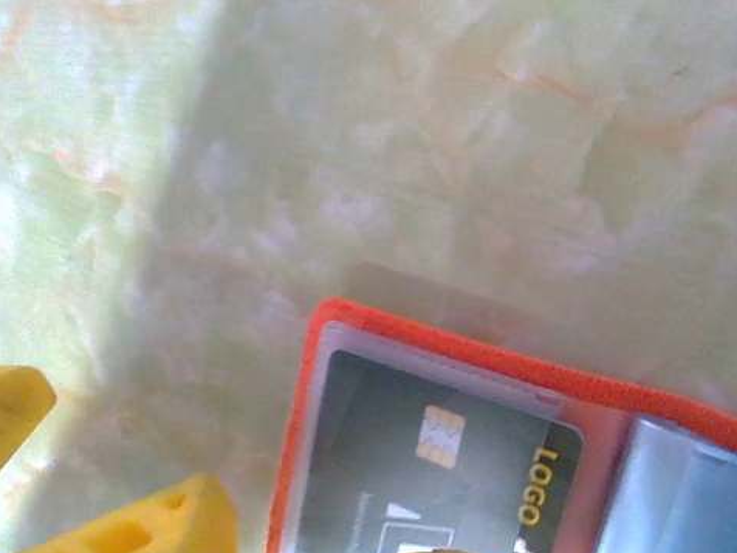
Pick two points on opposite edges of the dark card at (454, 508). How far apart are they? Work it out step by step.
Actual size ≈ 5.6 cm
Edges: (310, 464), (553, 538)
Apparent size = √((553 - 310)² + (538 - 464)²) = 254 px
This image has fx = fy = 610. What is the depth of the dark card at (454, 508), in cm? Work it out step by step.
Depth = focal length · actual size / apparent size = 610 · 5.6 / 254 = 13.4 cm
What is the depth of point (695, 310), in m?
0.106
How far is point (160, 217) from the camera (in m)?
0.180
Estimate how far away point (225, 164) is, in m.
0.163
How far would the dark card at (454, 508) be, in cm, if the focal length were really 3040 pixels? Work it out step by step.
Depth = focal length · actual size / apparent size = 3040 · 5.6 / 254 = 67.0 cm
